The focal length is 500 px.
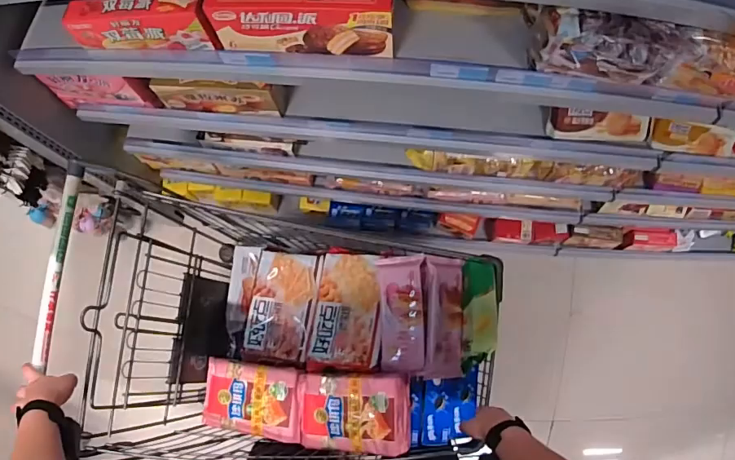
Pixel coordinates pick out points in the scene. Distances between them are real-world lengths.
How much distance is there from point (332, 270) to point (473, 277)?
0.273 metres

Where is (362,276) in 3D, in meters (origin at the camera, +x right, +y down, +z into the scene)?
(-0.009, 0.089, 0.964)

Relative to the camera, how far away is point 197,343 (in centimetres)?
97.4

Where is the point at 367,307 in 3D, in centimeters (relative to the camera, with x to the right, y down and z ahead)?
(0.3, 14.4, 93.4)

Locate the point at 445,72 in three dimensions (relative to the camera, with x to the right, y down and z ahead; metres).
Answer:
(0.111, -0.204, 0.649)

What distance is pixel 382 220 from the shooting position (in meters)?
1.453

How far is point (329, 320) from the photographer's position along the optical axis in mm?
936

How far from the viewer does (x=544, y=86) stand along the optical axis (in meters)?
0.643

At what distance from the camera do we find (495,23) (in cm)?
68.7

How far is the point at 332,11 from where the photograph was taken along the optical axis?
1.877ft

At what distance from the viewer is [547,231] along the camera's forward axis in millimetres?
1471

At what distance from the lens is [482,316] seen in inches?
34.43

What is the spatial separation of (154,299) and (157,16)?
510 millimetres

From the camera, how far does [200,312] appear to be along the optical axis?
97.9cm
